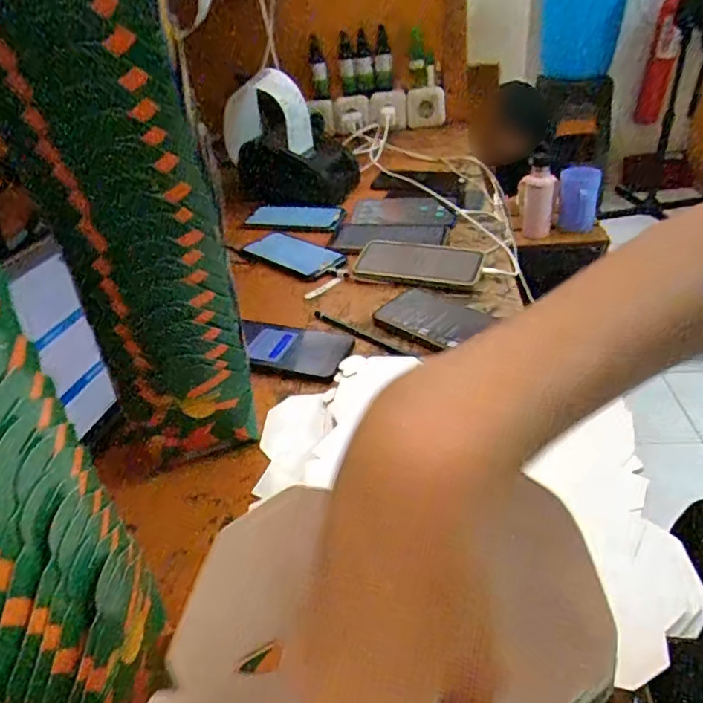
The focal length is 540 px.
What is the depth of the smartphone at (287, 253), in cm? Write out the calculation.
Edge pixels: (242, 250), (345, 261)
Actual size across the view ≈ 14.8 cm
Apparent size = √((345 − 242)² + (261 − 250)²) = 104 px
Distance from the camera = focal length × actual size ÷ apparent size = 540 × 14.8 ÷ 104 = 76.8 cm
